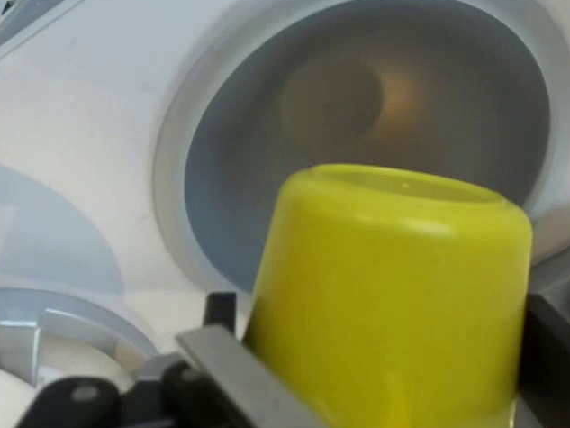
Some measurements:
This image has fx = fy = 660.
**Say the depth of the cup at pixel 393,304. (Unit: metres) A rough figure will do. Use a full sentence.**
Measured from the camera, the cup at pixel 393,304 is 0.12 m away.

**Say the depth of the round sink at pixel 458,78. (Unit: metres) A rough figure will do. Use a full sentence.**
Measured from the camera, the round sink at pixel 458,78 is 0.25 m away.

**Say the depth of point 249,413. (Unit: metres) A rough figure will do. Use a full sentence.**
Measured from the camera, point 249,413 is 0.10 m away.

